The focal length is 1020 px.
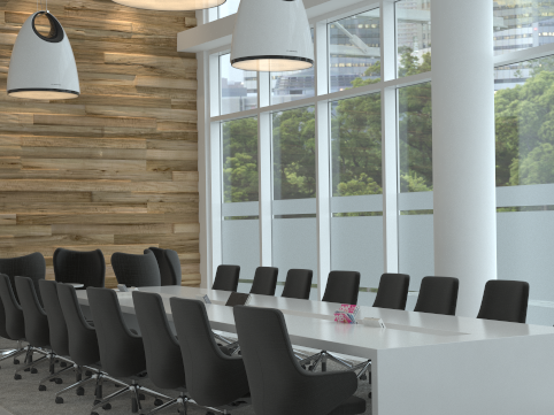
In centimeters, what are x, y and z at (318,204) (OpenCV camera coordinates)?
(59, -5, 1410)

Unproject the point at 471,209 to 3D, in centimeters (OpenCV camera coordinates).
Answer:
(200, 2, 1033)

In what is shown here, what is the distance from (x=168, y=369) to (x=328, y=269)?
7.43m

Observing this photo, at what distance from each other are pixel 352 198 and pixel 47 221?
5.04 metres

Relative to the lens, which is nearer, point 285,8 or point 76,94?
point 285,8

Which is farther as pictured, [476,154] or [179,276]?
[179,276]

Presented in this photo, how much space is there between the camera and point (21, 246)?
1579cm

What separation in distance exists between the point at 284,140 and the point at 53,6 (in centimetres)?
420

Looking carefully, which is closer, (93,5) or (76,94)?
(76,94)

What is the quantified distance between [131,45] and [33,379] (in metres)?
8.12

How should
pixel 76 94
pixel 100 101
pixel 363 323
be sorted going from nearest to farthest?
pixel 363 323 → pixel 76 94 → pixel 100 101

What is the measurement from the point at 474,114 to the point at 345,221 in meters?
3.81

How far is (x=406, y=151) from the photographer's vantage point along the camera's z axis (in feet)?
41.4

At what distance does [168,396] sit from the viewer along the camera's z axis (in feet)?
27.8

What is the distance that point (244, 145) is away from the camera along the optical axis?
16213 mm

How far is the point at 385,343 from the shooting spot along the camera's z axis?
18.4 feet

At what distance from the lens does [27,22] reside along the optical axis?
1295cm

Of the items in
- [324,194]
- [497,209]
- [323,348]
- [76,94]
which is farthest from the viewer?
[324,194]

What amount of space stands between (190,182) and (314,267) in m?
3.38

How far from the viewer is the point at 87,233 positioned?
16232 mm

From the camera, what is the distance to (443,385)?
18.2ft

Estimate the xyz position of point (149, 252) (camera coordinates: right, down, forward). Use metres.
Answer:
(-1.51, 0.54, 12.39)

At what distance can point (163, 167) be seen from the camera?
1678cm
